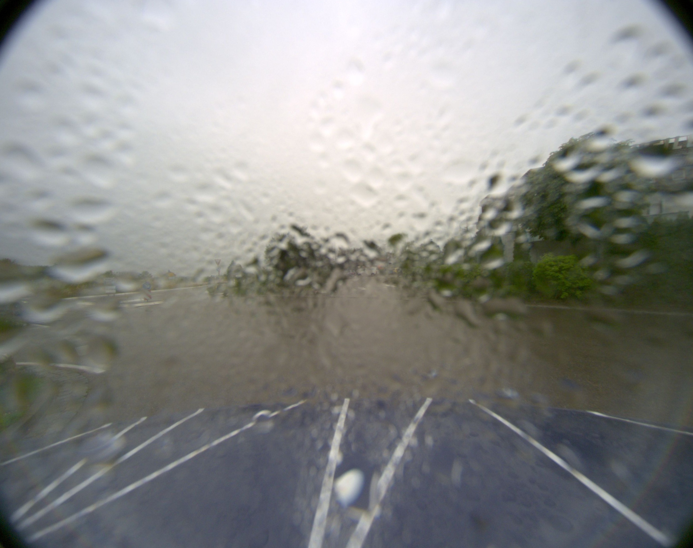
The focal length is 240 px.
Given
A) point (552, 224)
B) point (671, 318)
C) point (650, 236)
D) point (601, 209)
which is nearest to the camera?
point (671, 318)

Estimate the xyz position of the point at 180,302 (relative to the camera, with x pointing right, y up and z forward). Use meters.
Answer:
(-13.53, -2.06, 19.69)

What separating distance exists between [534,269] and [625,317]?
4.13 meters

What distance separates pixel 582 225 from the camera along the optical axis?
37.9 ft

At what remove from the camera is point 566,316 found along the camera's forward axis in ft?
29.2

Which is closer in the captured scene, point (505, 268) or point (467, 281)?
point (467, 281)

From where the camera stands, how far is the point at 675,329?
7.26 metres

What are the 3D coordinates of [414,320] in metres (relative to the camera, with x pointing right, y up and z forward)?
(2.22, -1.44, 8.08)

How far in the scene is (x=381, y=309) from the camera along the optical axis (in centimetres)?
1068

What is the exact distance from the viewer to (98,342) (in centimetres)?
792

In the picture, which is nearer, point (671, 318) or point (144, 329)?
point (671, 318)

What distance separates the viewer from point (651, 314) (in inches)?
293

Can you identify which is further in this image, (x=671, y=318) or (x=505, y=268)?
(x=505, y=268)

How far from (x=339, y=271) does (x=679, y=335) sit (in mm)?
43168

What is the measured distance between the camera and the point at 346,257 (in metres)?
50.5

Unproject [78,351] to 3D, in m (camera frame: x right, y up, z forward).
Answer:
(-7.81, -2.17, 7.06)

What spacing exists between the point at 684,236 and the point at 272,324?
42.5ft

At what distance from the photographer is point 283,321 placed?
8993 millimetres

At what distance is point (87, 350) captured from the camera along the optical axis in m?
7.03

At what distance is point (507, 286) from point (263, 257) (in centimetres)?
2653

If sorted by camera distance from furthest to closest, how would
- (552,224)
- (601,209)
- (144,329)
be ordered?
(552,224), (601,209), (144,329)

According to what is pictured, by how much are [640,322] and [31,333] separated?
76.9 feet

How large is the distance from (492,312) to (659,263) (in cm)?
492
